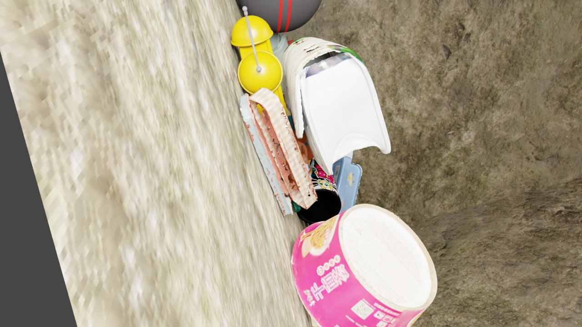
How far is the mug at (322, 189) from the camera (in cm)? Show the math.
Edges: (318, 163), (303, 221)
True span ≈ 11.3 cm
Apparent span = √((318 − 303)² + (221 − 163)²) = 60 px
Focal length ≈ 420 px
Depth = focal length × true span / apparent span = 420 × 11.3 / 60 = 79.1 cm
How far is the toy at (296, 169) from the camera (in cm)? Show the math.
Edges: (286, 133), (307, 208)
True span ≈ 12.5 cm
Apparent span = √((307 − 286)² + (208 − 133)²) = 78 px
Depth = focal length × true span / apparent span = 420 × 12.5 / 78 = 67.3 cm
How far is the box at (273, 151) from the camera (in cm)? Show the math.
Edges: (255, 91), (305, 208)
True span ≈ 15.1 cm
Apparent span = √((305 − 255)² + (208 − 91)²) = 127 px
Depth = focal length × true span / apparent span = 420 × 15.1 / 127 = 49.9 cm
